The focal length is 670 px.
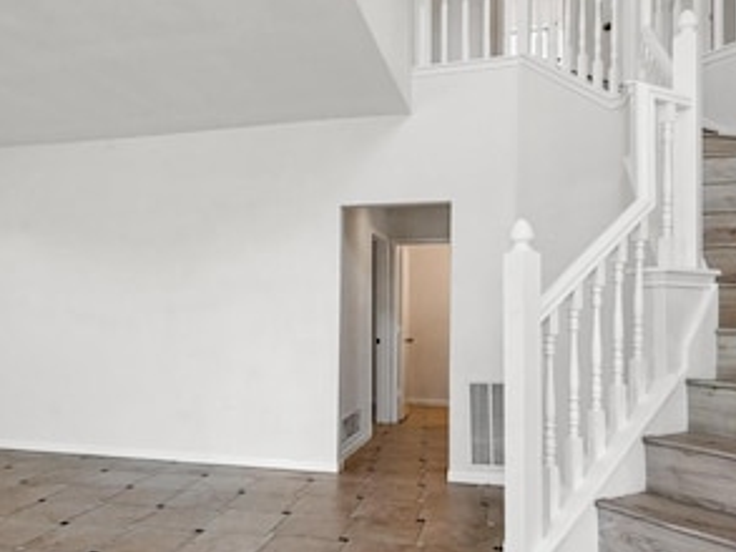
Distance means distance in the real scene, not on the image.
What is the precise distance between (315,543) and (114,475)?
216 cm

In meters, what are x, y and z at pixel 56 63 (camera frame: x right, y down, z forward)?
(-1.95, -1.30, 4.17)

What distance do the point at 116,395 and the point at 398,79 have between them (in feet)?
11.4

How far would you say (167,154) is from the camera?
18.4 ft

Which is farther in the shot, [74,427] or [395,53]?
[74,427]

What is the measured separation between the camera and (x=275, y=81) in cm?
444

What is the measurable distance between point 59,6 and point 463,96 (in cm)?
270

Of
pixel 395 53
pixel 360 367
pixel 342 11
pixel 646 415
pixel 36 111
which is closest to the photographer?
pixel 646 415

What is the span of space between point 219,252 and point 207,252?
0.37ft

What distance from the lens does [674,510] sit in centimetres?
210

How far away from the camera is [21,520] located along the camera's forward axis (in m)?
3.76

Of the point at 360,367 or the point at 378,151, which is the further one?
the point at 360,367

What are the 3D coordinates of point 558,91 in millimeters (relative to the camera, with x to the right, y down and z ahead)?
(1347, -1299, 4992)

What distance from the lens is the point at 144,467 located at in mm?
5113

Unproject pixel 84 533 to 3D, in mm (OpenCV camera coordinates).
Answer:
(-1594, 1444, 3560)

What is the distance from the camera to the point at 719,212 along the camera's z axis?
136 inches

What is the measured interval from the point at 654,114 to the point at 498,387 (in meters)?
2.61

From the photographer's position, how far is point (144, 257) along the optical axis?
5588 mm

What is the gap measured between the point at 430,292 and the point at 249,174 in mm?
4401

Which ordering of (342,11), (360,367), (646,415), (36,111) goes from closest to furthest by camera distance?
(646,415)
(342,11)
(36,111)
(360,367)

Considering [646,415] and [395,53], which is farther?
[395,53]

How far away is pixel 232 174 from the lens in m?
5.44

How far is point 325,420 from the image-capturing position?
5.07 metres
